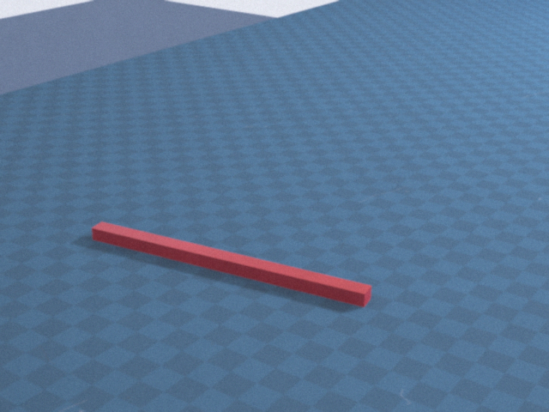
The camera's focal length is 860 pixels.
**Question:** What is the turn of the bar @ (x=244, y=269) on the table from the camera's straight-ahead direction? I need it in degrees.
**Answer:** 64°

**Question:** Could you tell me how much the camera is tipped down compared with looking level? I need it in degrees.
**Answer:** 24°

